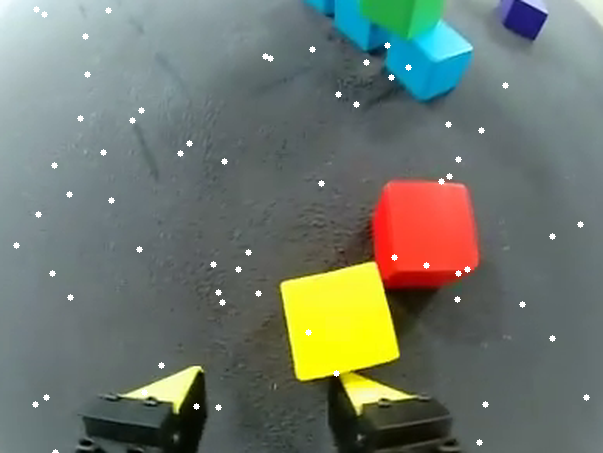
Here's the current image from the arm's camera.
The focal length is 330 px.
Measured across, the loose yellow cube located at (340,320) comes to 3.2 cm.
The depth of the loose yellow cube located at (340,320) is 9.5 cm.
